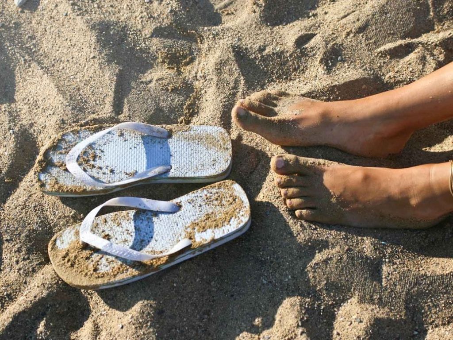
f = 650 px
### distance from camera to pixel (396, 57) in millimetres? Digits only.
912

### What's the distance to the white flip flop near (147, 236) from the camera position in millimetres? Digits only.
821

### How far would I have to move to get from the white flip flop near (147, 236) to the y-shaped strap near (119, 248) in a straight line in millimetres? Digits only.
43

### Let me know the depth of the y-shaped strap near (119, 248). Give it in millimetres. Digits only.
796

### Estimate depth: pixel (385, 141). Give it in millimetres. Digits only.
856

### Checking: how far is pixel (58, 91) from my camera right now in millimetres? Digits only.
928

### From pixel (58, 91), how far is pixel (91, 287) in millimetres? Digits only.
300

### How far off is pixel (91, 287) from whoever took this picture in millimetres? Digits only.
788

